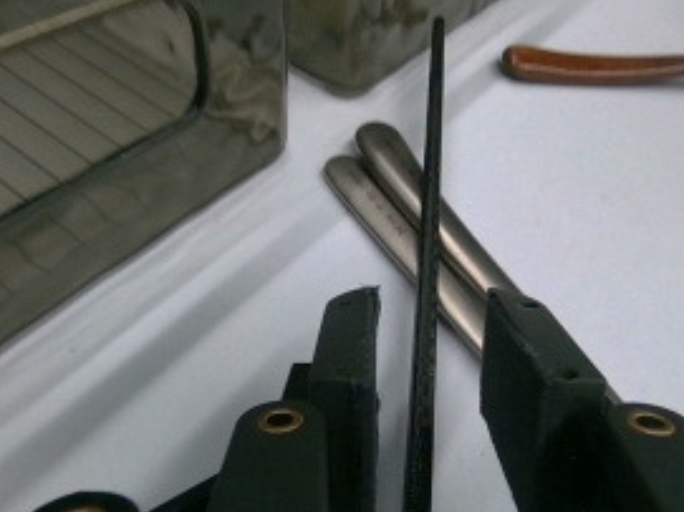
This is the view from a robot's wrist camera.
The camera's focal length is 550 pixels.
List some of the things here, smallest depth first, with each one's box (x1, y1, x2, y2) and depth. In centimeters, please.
- metal cutlery handle: [326, 156, 485, 356]; 16.6 cm
- metal cutlery handle: [356, 121, 517, 298]; 17.0 cm

